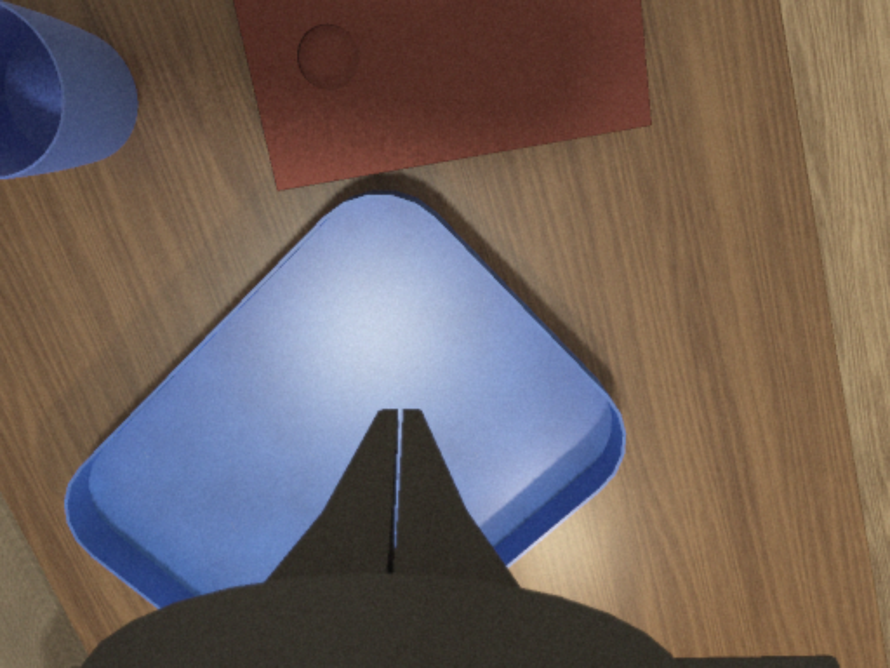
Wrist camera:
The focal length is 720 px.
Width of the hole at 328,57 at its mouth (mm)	33 millimeters
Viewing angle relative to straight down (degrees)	16°
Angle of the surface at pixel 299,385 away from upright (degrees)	90°
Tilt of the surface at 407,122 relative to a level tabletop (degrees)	0°
